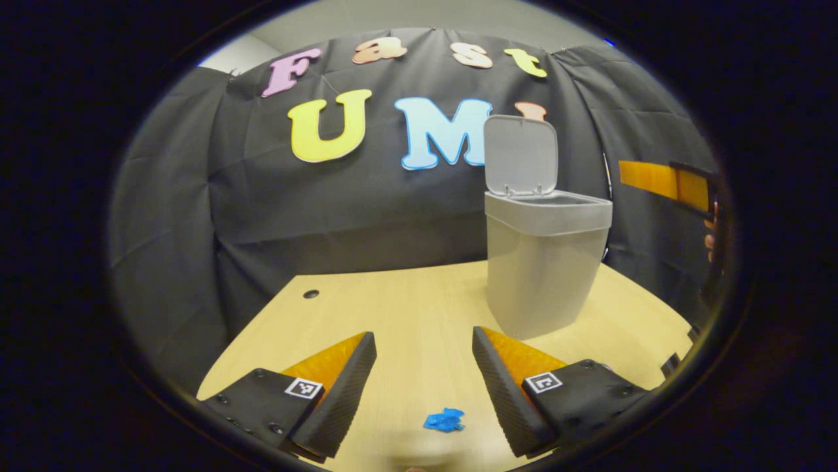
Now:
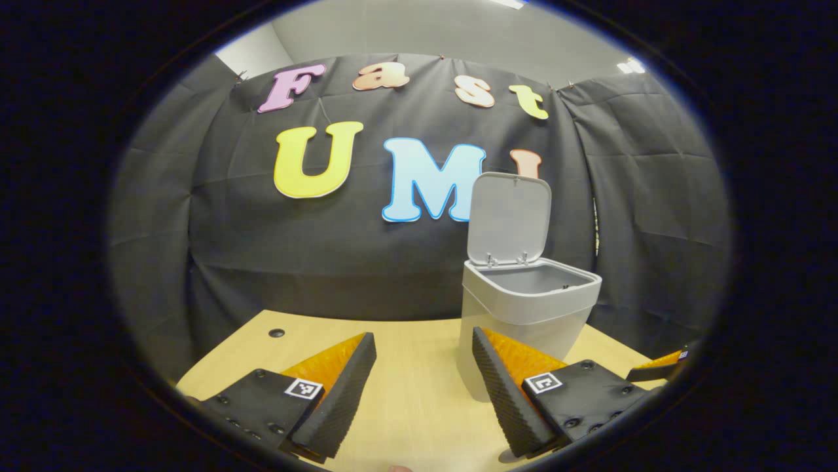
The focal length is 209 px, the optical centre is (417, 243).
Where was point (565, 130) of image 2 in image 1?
[566, 86]
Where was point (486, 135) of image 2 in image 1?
[490, 91]
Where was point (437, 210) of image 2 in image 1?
[453, 156]
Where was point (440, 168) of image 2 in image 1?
[450, 120]
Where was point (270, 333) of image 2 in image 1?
[304, 295]
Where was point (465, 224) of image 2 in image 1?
[481, 168]
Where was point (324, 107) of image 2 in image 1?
[329, 81]
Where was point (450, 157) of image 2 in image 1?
[459, 110]
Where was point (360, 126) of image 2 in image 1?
[368, 92]
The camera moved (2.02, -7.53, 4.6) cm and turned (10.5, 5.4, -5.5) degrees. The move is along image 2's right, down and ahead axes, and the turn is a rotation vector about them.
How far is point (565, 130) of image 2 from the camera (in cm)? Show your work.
Same point in image 1: (566, 86)
Lens distortion: too large to triangulate
Estimated depth ≈ 76.6 cm
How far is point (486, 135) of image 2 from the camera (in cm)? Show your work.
Same point in image 1: (490, 91)
Lens distortion: too large to triangulate
Estimated depth ≈ 71.1 cm
